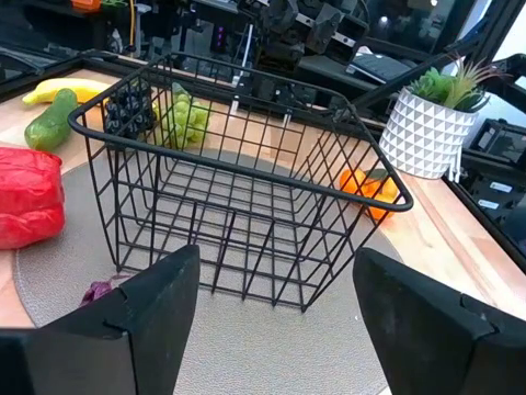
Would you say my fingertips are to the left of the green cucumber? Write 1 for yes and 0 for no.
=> 0
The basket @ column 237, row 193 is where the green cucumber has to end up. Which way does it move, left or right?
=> right
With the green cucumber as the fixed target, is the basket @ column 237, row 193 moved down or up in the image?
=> up
